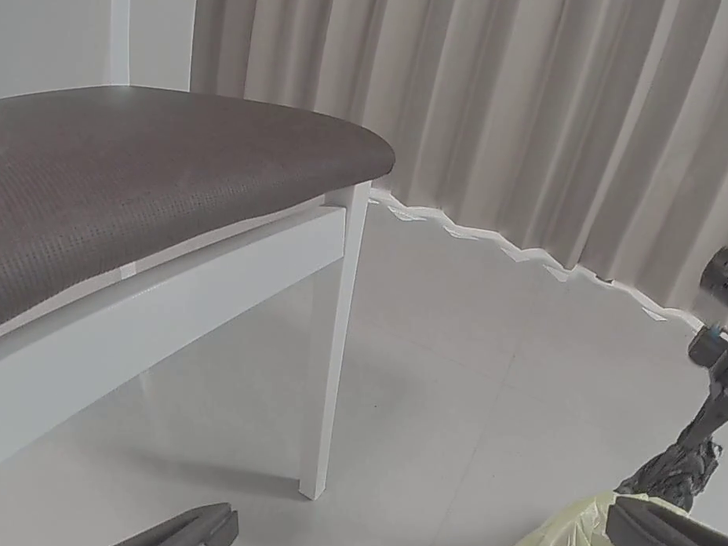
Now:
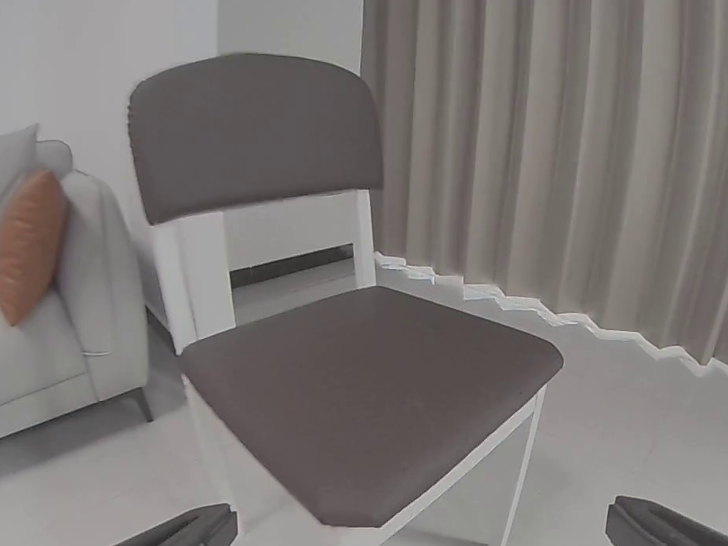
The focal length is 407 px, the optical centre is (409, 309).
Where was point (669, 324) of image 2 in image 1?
[533, 225]
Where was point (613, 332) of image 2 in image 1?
[469, 229]
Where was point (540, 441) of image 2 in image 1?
[376, 348]
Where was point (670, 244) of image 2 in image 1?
[542, 133]
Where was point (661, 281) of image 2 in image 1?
[528, 174]
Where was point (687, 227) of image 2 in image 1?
[564, 115]
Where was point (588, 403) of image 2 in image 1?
[439, 304]
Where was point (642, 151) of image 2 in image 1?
[523, 23]
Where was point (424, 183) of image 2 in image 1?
[265, 51]
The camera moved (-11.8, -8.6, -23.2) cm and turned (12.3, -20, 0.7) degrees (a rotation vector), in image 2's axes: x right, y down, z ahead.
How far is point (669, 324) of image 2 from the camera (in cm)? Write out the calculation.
In image 1: (533, 225)
Lens distortion: too large to triangulate
Depth: about 136.5 cm
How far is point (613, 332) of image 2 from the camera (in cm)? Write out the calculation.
In image 1: (469, 229)
Lens distortion: too large to triangulate
Depth: about 155.0 cm
